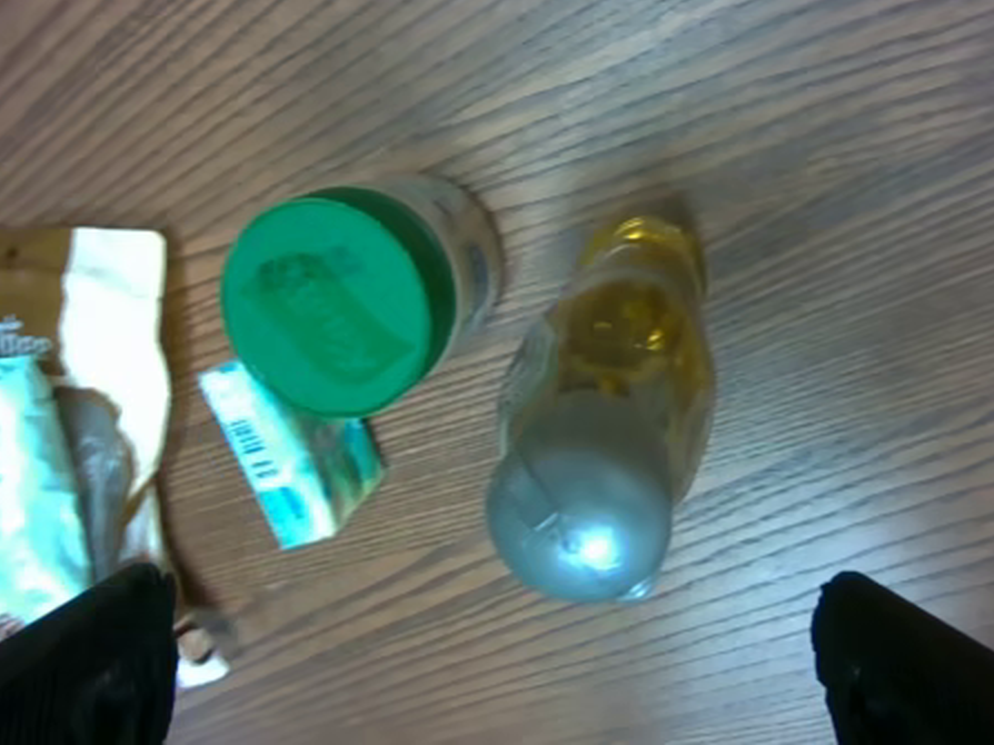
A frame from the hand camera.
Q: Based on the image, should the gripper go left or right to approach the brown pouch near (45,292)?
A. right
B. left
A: B.
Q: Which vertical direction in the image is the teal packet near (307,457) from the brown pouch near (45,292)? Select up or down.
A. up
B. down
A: B.
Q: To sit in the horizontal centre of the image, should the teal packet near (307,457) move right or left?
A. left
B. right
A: B.
